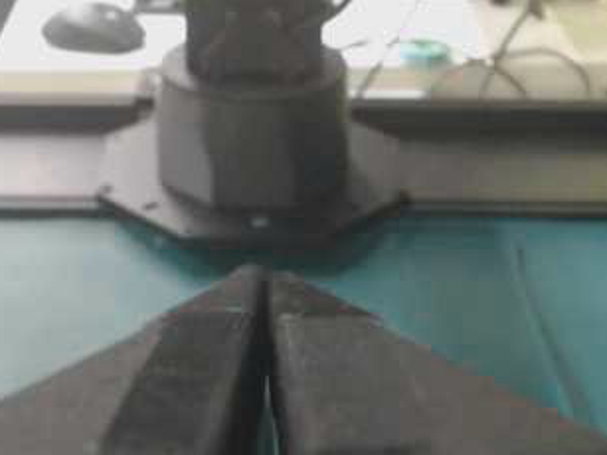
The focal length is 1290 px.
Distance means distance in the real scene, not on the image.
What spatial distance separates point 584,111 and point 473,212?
0.145 meters

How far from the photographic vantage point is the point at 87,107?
30.92 inches

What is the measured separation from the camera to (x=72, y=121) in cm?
78.7

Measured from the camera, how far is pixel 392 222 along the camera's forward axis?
2.130ft

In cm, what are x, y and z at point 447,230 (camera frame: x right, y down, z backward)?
(7.2, 0.1, -64.5)

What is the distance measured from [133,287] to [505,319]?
0.170 m

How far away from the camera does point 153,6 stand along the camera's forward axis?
3.764 ft

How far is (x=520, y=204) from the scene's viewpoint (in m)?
0.670

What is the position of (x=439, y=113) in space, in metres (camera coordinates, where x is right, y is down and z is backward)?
(0.081, -0.068, -0.768)

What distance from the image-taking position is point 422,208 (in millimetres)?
661

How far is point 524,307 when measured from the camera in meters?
0.582

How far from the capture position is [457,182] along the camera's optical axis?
0.703 metres

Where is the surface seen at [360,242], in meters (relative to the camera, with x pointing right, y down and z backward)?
(0.028, 0.007, -0.633)

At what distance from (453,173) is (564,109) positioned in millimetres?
96

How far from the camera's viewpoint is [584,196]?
27.01 inches
